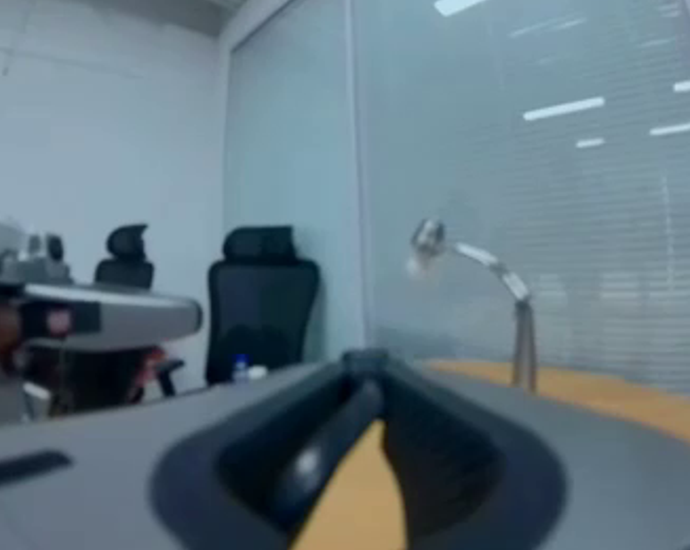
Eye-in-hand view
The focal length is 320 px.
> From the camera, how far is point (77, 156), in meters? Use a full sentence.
Along the camera's viewing axis, point (77, 156) is 1.409 m out.
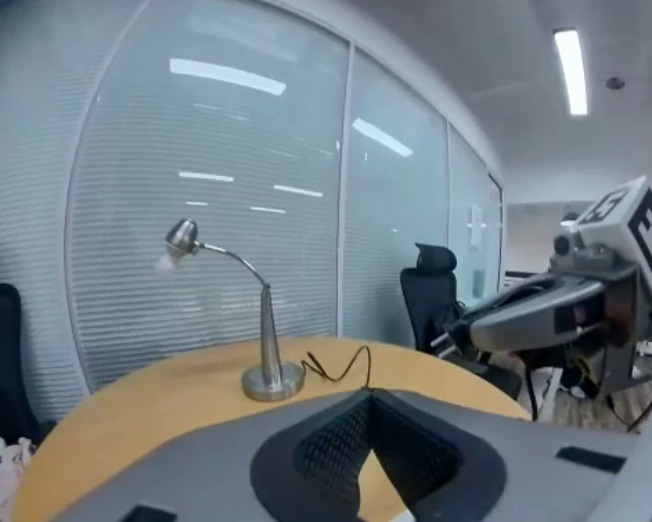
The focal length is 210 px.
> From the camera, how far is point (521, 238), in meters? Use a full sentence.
Along the camera's viewing axis, point (521, 238) is 2.668 m out.
